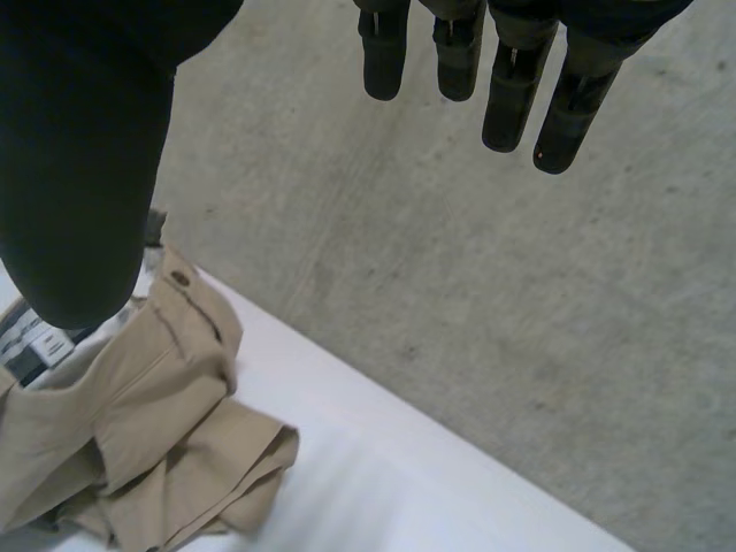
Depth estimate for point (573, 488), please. Its depth is about 647 mm.
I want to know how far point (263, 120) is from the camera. Depth: 744 mm.
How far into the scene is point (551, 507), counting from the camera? The depth is 630 mm.
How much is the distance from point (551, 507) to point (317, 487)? They're about 356 mm apart.
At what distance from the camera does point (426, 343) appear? 695 mm, roughly.
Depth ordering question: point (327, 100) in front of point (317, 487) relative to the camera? No.
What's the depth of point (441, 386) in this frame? About 694 mm.
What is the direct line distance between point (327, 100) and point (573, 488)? Close to 684 mm.
